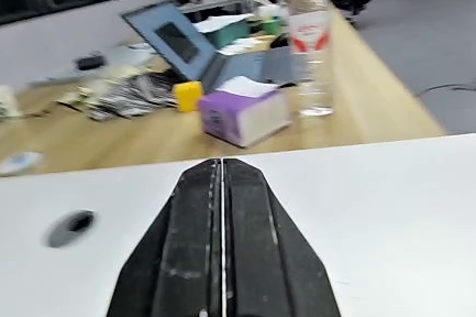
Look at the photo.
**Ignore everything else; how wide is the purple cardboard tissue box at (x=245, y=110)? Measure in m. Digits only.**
0.138

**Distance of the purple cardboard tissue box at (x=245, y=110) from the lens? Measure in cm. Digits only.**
49.3

